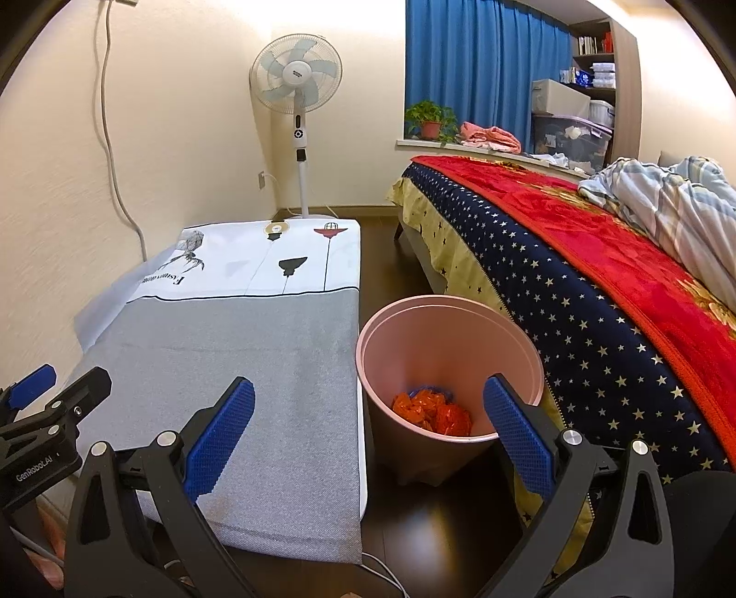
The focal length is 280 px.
Query: camera to the table cloth seen at (239,349) distance pls
(Unit: millimeters) Reply in plain English.
Result: Roughly 335 millimetres from the viewpoint.
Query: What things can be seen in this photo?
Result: There is a standing fan, a table with a grey and white cloth, a pink bin with something orange-red inside, a bed with red and navy covers, blue curtains, a potted plant, storage boxes and shelves, and gripper jaws with blue pads.
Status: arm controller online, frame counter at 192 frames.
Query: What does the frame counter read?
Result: 192 frames
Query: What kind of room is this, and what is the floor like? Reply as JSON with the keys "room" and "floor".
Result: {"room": "bedroom", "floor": "dark and shiny"}
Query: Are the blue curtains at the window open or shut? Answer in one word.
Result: Shut
